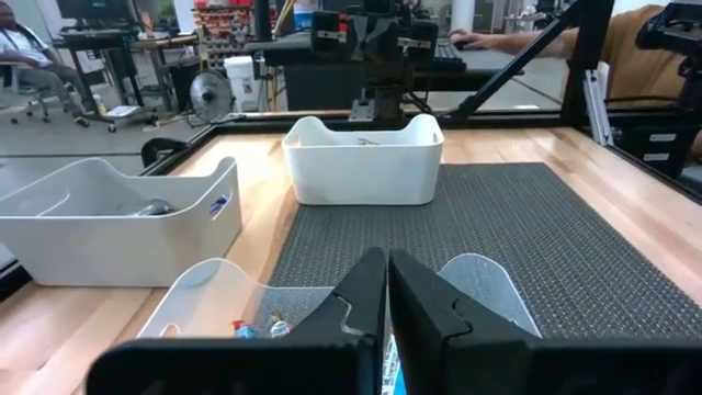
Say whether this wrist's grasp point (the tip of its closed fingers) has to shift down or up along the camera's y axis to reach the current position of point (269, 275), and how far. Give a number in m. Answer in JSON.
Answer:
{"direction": "down", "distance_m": 0.060}

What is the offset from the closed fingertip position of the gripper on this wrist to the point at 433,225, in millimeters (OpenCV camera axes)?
(87, 11, 323)

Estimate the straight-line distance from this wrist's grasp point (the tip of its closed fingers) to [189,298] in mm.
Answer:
212

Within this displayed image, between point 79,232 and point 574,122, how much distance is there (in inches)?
31.60

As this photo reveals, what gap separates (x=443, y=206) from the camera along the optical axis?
0.467m

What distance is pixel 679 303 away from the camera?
313 millimetres

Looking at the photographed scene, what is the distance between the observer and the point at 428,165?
0.433m

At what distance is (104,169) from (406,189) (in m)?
0.366

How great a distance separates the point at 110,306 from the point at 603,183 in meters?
0.613

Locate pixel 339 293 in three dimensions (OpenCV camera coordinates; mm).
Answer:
(-3, 19, 75)

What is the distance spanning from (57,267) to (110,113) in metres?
3.748

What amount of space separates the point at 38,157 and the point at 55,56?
1.075 meters

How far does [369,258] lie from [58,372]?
1.050 ft

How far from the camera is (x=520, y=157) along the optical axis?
568 millimetres

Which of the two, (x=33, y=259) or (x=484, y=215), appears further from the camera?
(x=484, y=215)

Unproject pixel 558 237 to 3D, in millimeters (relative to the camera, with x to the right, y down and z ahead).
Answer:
(232, 41, 400)

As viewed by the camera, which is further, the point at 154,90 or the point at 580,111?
the point at 154,90

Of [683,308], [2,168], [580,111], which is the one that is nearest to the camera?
[683,308]

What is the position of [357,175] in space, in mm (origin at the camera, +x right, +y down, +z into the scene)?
(4, -33, 448)

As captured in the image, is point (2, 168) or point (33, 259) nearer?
point (33, 259)

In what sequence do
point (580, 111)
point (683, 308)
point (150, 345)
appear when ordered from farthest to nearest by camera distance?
point (580, 111) → point (683, 308) → point (150, 345)

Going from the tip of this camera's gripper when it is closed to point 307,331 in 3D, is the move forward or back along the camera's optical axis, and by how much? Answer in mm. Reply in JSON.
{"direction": "back", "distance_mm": 51}

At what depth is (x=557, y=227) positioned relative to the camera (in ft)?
1.357

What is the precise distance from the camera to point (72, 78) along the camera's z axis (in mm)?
3270

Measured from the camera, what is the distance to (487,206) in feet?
1.506

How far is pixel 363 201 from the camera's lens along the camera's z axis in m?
0.477

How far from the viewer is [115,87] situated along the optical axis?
3.519m
